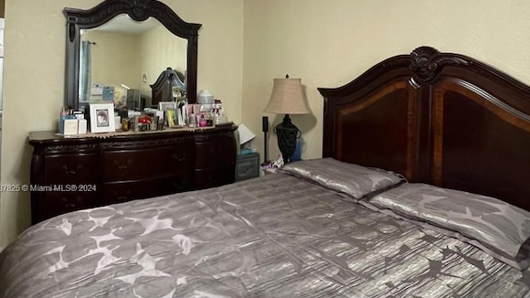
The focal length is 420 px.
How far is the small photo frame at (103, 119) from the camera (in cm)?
331.6
